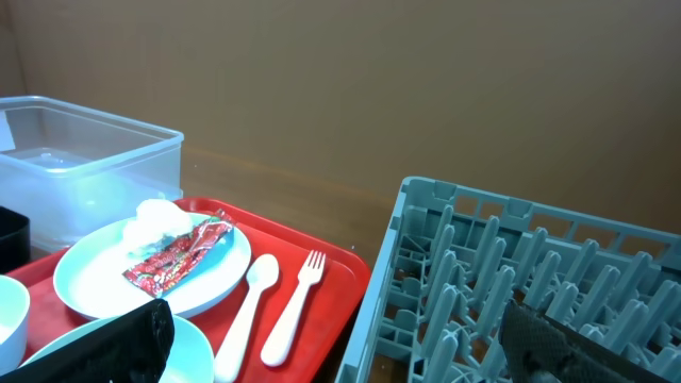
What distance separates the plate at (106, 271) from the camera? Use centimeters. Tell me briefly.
The plate at (106, 271) sits about 36.1 centimetres away.
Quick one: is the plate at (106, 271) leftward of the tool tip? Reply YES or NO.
YES
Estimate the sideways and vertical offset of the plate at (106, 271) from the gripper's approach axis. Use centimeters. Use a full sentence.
Move the gripper 24.5 centimetres to the left and 15.7 centimetres down.
